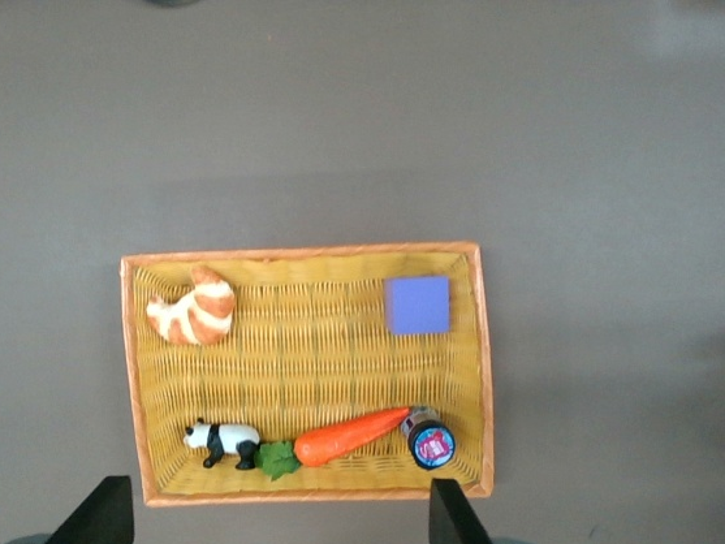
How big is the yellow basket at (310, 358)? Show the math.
Real span ≈ 39.9 cm
Edges: (129, 381), (489, 368)
Span in pixels = √((489 − 129)² + (381 − 368)²) = 360 px
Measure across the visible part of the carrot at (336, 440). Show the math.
Real span ≈ 13.3 cm
Edges: (296, 454), (403, 418)
Span in pixels = √((403 − 296)² + (454 − 418)²) = 113 px
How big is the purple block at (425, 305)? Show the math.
Real span ≈ 6.7 cm
Edges: (385, 305), (448, 305)
Span in pixels = 448 − 385 = 63 px
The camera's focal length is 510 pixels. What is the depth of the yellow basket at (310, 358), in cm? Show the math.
Distance = focal length × real span / span in pixels = 510 × 39.9 / 360 = 56.5 cm
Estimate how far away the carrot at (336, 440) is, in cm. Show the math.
Distance = focal length × real span / span in pixels = 510 × 13.3 / 113 = 60.0 cm
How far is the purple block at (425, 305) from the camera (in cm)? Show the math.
Distance = focal length × real span / span in pixels = 510 × 6.7 / 63 = 54.2 cm
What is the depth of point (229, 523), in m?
0.634
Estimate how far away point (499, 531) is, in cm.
62.7
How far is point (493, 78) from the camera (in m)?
0.598
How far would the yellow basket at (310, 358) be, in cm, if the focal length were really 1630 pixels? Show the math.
Distance = focal length × real span / span in pixels = 1630 × 39.9 / 360 = 180.7 cm
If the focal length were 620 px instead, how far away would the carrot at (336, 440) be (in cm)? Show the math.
Distance = focal length × real span / span in pixels = 620 × 13.3 / 113 = 73.0 cm
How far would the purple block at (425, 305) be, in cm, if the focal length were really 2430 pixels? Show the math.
Distance = focal length × real span / span in pixels = 2430 × 6.7 / 63 = 258.4 cm
